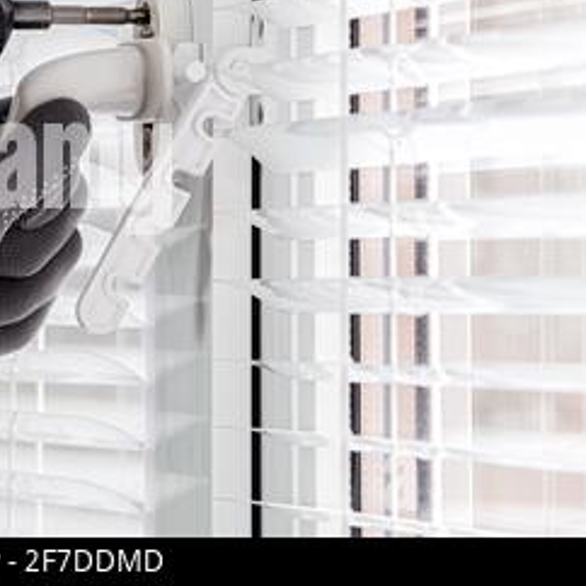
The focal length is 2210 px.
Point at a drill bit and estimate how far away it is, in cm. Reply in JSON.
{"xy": [76, 15], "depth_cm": 99.8}
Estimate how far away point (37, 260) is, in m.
1.006
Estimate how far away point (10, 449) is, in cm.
111.1
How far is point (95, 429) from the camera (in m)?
1.068
